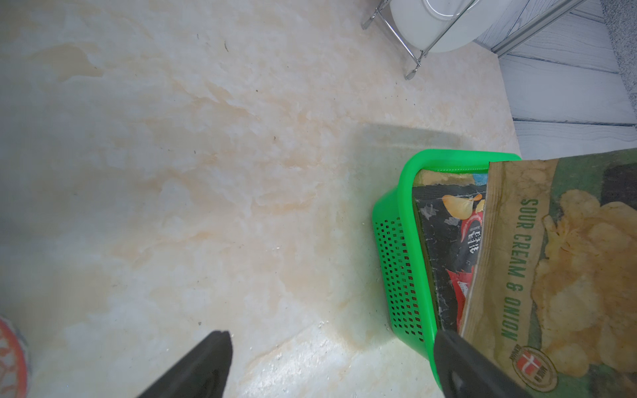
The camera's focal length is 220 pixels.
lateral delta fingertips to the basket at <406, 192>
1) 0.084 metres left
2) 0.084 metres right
2)
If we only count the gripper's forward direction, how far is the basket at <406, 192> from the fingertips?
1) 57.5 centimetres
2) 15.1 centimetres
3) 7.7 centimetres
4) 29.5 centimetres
2)
